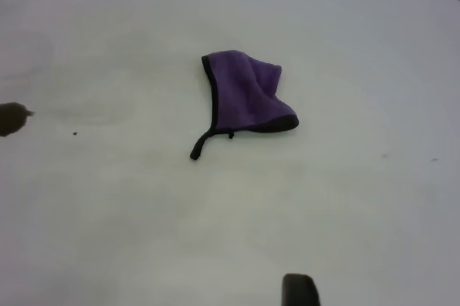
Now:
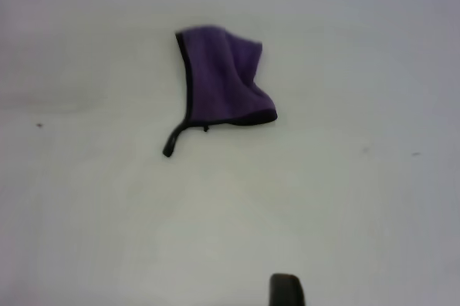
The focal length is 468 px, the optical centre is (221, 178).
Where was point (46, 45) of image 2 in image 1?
[85, 70]
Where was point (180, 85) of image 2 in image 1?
[206, 101]
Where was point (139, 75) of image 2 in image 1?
[168, 93]
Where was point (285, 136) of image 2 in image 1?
[306, 143]
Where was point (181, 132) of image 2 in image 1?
[207, 138]
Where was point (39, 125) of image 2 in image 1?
[75, 133]
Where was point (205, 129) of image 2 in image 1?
[230, 136]
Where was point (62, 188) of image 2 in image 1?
[92, 187]
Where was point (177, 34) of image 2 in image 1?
[203, 57]
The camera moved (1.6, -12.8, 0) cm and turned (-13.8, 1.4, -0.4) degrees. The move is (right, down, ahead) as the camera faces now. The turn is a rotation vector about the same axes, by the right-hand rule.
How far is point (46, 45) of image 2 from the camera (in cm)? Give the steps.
Same point in image 1: (85, 70)
Lens distortion: small
Without the rotation = (85, 70) rotated by (13.8, -1.4, 0.4) degrees = (60, -61)
Shift in y = -61 − 45 = -106 px
Pixels from centre = -61 − 178 = -239 px
Depth = (focal length × move down − pixels from centre × move ahead) / shift = (468 × (-12.8) − (-239) × 0) / (-106) = (-5990.4 − 0) / (-106) = -5990.4 / (-106) = 56.5 cm
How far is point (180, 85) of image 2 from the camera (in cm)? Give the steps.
Same point in image 1: (206, 101)
Lens distortion: small
Without the rotation = (206, 101) rotated by (13.8, -1.4, 0.4) degrees = (194, -22)
Shift in y = -22 − 85 = -107 px
Pixels from centre = -22 − 178 = -200 px
Depth = (focal length × move down − pixels from centre × move ahead) / shift = (468 × (-12.8) − (-200) × 0) / (-107) = (-5990.4 − 0) / (-107) = -5990.4 / (-107) = 56.0 cm
